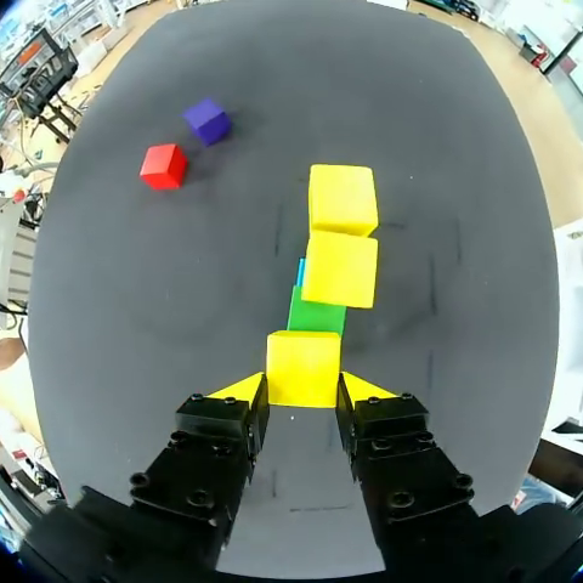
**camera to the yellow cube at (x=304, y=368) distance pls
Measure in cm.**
Roughly 9 centimeters

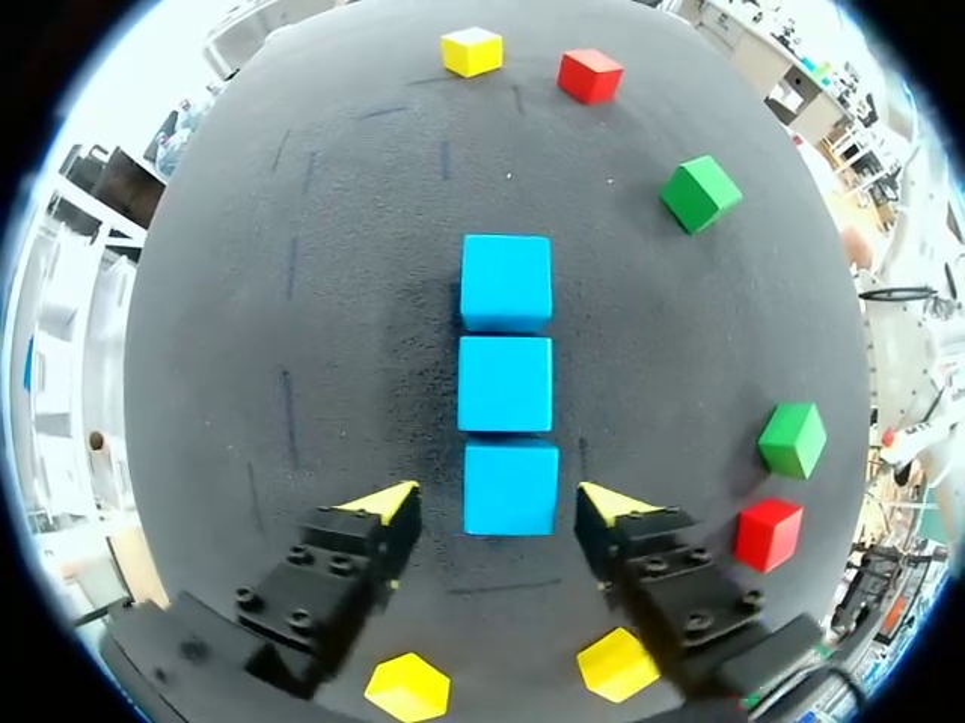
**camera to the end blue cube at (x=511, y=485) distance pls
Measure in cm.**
Roughly 10 centimeters

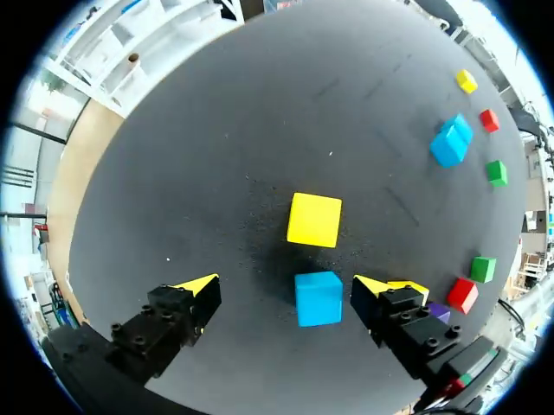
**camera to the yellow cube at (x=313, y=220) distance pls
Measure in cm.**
Roughly 11 centimeters

